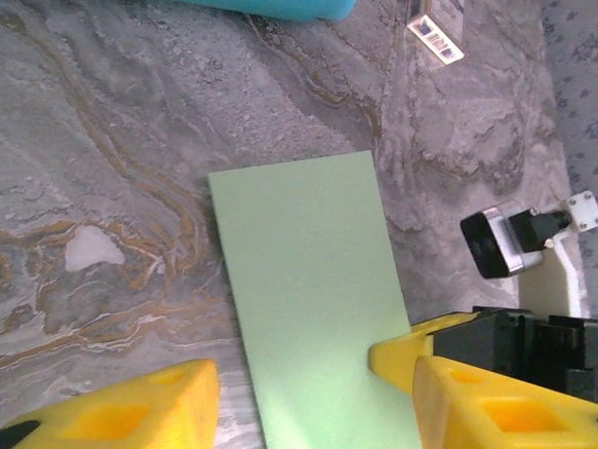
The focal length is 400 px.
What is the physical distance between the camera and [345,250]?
23.0 cm

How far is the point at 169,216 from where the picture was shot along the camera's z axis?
0.185m

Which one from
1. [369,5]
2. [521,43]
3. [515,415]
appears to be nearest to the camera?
[515,415]

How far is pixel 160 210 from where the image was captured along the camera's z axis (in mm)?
182

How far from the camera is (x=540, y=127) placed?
48.5cm

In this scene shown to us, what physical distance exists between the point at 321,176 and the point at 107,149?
0.357 ft

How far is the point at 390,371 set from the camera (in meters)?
0.217

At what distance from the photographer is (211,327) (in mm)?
191

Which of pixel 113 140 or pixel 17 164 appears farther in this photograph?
pixel 113 140

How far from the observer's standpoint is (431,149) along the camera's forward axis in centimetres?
32.7

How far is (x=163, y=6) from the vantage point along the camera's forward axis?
0.194 meters

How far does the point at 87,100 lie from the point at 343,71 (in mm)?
163

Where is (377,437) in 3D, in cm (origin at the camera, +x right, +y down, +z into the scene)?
(4.6, 12.3, 23.0)

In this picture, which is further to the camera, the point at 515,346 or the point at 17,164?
the point at 515,346

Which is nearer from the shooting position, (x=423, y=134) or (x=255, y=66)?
(x=255, y=66)

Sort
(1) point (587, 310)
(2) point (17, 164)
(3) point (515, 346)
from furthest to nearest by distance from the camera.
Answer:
(1) point (587, 310) > (3) point (515, 346) > (2) point (17, 164)

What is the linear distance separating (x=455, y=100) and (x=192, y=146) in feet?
0.873

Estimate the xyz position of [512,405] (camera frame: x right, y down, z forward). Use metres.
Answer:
(0.038, 0.032, 0.069)

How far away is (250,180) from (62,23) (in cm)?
10.2

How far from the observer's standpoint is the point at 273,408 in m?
0.204

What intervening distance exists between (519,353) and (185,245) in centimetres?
18.1

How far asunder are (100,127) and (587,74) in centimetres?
65.5

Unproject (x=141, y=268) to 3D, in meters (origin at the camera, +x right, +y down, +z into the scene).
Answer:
(-0.068, 0.019, 0.174)
